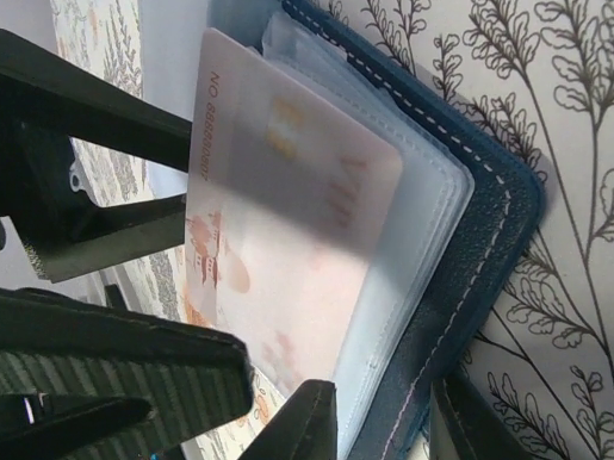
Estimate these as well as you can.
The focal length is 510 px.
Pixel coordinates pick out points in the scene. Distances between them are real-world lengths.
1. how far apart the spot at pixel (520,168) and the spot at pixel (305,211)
About 1.8 inches.
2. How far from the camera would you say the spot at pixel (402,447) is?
Estimated at 4.1 inches.
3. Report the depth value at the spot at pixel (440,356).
It's about 3.5 inches away.
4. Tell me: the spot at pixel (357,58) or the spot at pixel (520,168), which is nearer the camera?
The spot at pixel (520,168), it seems.
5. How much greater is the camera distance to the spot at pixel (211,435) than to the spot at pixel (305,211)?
7.6 inches more distance.
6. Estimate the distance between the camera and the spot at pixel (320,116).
About 3.7 inches from the camera.
